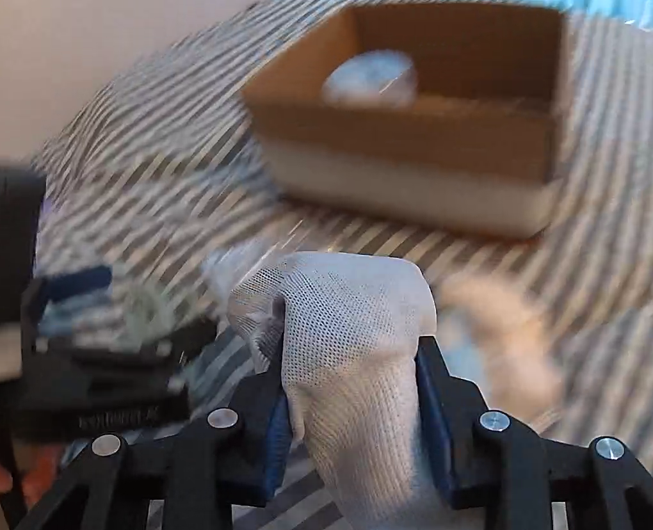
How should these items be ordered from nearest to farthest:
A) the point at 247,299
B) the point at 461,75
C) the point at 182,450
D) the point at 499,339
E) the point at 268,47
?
the point at 182,450, the point at 247,299, the point at 499,339, the point at 461,75, the point at 268,47

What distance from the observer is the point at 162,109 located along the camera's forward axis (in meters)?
0.482

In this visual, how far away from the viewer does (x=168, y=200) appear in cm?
35.3

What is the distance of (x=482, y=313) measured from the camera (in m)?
0.182

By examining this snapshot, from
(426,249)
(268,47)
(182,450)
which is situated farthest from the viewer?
(268,47)

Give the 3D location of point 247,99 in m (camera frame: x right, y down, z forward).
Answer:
(-0.056, -0.112, 0.251)

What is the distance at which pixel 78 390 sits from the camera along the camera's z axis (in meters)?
0.128

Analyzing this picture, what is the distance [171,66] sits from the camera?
545 mm

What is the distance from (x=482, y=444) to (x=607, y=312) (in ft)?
0.628

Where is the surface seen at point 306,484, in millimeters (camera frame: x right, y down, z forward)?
(-11, 106, 170)

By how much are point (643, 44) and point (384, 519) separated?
0.580 meters

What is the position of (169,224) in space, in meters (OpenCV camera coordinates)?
(-0.137, -0.034, 0.326)

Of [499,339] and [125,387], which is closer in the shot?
[125,387]

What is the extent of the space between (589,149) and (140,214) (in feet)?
1.345

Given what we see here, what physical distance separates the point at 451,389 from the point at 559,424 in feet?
0.396

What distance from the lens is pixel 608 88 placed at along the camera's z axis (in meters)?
0.314

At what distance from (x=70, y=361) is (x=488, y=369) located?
189 mm

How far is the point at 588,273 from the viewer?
21.6 cm

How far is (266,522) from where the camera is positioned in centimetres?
16.0

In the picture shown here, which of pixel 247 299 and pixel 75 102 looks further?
pixel 75 102

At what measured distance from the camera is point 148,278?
30.0cm

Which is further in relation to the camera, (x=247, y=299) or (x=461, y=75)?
(x=461, y=75)

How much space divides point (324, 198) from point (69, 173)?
0.426 meters
